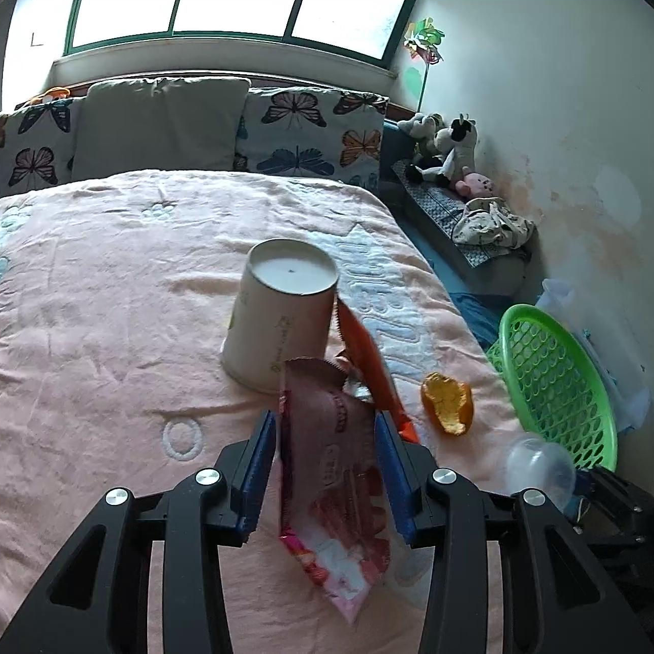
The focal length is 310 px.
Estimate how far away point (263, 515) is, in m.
0.154
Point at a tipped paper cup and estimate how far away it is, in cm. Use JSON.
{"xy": [282, 315], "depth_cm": 15.9}
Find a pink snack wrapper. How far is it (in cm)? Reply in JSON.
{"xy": [332, 467], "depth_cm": 12.8}
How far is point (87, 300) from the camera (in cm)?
20.7
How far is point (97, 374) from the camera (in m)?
0.173
